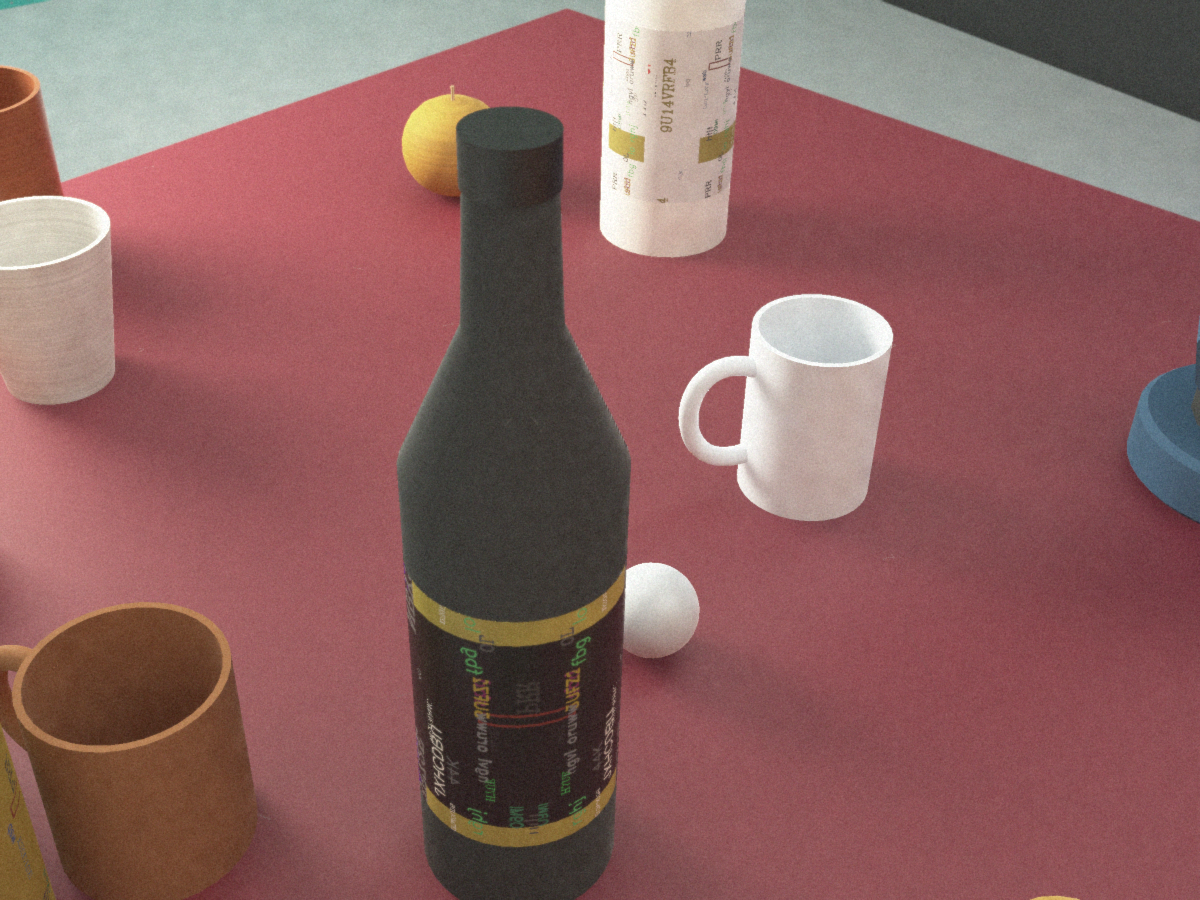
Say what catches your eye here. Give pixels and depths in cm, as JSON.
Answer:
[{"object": "mug", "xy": [802, 406], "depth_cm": 70.7}]

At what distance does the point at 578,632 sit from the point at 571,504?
2.05 inches

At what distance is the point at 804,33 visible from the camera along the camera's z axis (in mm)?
3189

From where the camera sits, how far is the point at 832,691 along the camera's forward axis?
64.8 centimetres

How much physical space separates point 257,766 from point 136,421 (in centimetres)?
27.4

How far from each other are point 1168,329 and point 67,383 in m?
0.67

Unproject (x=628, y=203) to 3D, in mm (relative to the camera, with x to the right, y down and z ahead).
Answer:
(19, -163, 960)

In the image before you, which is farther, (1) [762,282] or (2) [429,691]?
(1) [762,282]

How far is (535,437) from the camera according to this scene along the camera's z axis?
43.4 cm

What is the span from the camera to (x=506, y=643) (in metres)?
0.47

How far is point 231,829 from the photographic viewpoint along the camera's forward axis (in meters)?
0.55

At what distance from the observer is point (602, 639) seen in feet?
1.59

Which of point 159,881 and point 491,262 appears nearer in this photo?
point 491,262

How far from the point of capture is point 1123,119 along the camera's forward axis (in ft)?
9.32

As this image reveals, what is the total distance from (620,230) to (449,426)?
1.831 feet

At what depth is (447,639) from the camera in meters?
0.47

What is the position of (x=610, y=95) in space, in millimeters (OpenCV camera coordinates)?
(7, -228, 933)

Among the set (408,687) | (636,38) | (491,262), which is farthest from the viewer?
(636,38)
